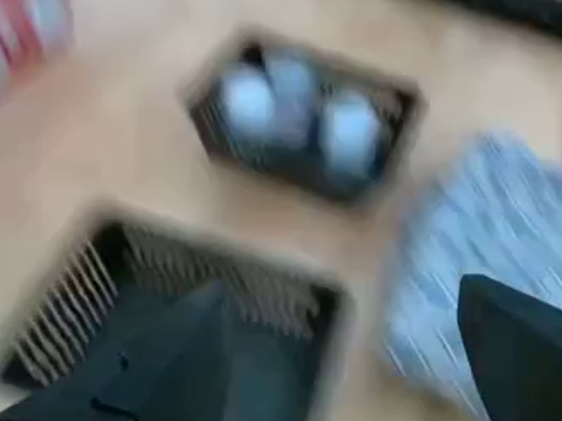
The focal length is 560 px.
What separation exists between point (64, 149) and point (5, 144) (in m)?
0.043

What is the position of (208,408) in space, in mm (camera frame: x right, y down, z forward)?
(-11, 30, 86)

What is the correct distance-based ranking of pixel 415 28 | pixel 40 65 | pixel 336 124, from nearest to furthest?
pixel 336 124, pixel 40 65, pixel 415 28

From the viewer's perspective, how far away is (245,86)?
397 mm

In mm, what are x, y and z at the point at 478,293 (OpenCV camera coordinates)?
(34, 14, 96)

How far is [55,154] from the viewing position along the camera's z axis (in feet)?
1.384

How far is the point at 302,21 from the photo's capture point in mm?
571

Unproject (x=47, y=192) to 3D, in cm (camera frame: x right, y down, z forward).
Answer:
(-16.6, -1.3, 39.9)

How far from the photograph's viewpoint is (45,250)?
1.215 ft

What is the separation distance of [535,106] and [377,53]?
0.162m

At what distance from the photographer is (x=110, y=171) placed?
0.417 metres

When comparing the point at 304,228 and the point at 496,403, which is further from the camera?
the point at 304,228

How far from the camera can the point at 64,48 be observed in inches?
19.70

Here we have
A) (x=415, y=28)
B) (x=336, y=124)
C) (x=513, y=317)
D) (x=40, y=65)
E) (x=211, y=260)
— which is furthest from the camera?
(x=415, y=28)

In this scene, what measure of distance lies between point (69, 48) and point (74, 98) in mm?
70

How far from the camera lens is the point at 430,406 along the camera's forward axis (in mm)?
331

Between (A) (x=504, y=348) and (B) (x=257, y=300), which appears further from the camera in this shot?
(B) (x=257, y=300)

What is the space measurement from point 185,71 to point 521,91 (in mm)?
327

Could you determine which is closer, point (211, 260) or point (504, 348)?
point (504, 348)

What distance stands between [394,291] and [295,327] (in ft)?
0.208

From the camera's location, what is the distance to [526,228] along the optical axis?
38.7 cm

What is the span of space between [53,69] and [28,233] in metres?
0.175

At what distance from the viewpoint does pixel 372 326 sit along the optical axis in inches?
14.23
